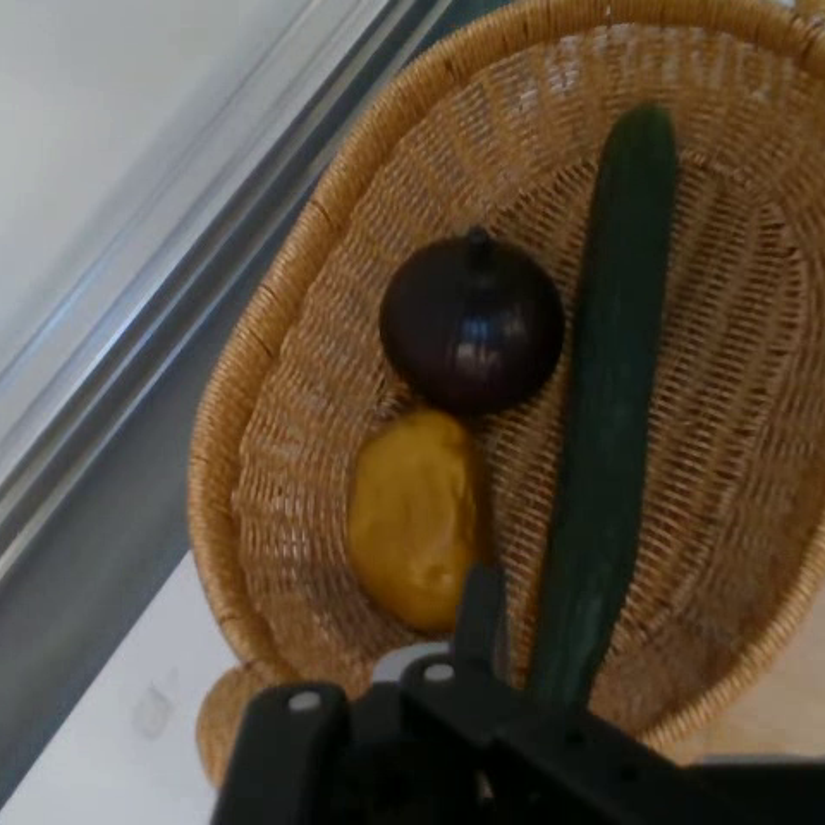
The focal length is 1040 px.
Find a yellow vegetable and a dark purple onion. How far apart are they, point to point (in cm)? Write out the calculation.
Yellow vegetable: at (418, 519), depth: about 42.3 cm
Dark purple onion: at (471, 310), depth: about 43.6 cm
Gap in the image plane: about 8.9 cm
Depth gap = 43.6 - 42.3 = 1.3 cm
Distance = sqrt(gap in the image plane^2 + depth gap^2) = sqrt(8.9^2 + 1.3^2) = 9.0 cm
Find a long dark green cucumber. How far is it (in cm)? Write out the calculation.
Pixel: (616, 339)
Opposite edges: (568, 400), (646, 410)
Size in pixels = sqrt((646 - 568)^2 + (410 - 400)^2) = 79 px
Real size: about 3.3 cm
Depth = focal length * real size / size in pixels = 1040 * 3.3 / 79 = 43.4 cm
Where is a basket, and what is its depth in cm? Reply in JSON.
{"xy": [806, 236], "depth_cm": 49.2}
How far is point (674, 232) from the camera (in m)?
0.509
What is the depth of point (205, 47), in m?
0.640
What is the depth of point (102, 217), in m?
0.608
